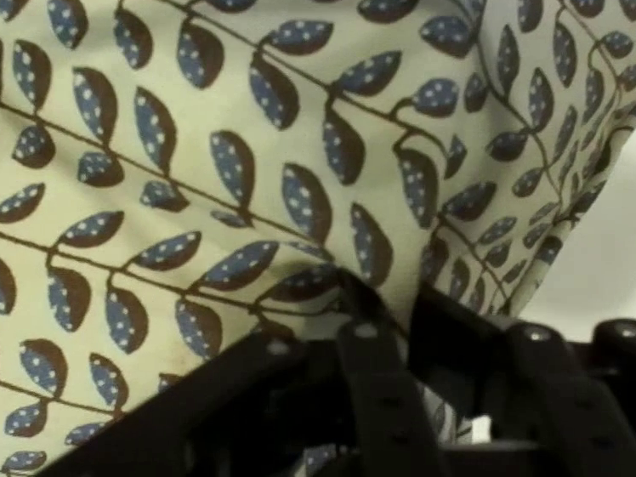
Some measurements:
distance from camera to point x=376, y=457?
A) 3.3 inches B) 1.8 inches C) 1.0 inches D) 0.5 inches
A)
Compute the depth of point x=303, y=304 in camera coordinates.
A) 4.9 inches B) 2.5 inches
A)
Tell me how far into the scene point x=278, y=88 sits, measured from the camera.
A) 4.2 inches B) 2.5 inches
A)
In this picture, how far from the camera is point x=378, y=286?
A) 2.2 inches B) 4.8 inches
B)
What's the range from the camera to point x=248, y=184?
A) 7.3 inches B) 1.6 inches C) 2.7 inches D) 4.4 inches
D)
